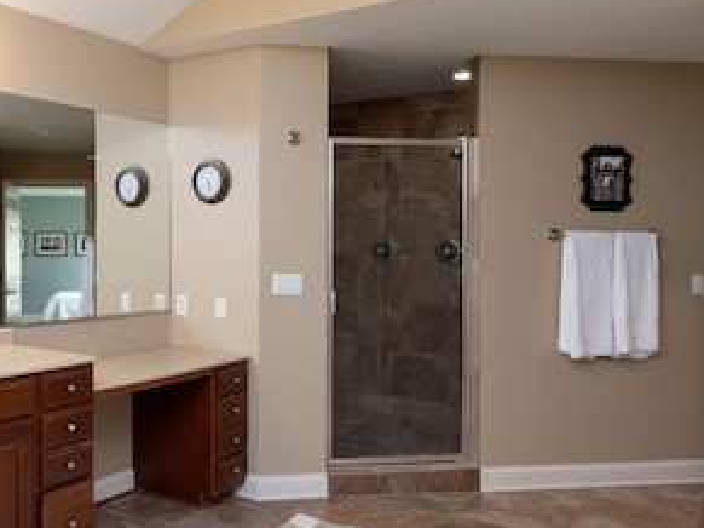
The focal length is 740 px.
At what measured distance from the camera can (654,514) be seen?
402 cm

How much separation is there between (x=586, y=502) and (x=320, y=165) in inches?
88.7

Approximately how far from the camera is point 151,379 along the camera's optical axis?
3.14 metres

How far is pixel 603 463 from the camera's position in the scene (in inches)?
177

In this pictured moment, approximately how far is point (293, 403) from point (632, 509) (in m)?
1.79

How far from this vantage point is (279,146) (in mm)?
3941

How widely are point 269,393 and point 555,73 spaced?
2.35m

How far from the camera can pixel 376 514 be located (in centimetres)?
369

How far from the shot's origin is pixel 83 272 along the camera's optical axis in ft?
11.8

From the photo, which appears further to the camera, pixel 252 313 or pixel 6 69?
pixel 252 313

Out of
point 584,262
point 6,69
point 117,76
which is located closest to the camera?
point 6,69

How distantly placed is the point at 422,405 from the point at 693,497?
1.45m

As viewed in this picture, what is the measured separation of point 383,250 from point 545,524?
166 cm

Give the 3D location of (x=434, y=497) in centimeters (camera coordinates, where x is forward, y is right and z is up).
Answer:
(404, 42, -126)

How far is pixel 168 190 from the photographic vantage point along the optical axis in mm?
4042

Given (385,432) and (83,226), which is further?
(385,432)

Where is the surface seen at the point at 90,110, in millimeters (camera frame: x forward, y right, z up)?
(3583, -1312, 778)

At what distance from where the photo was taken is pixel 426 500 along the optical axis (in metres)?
3.99

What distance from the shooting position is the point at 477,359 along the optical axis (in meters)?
4.32

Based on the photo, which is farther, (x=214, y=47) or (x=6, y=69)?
(x=214, y=47)

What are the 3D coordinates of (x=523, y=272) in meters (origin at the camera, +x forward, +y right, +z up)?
(4.42, 0.91, -0.06)

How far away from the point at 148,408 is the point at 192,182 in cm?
126

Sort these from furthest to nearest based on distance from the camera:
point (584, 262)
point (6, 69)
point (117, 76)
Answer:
point (584, 262) > point (117, 76) > point (6, 69)
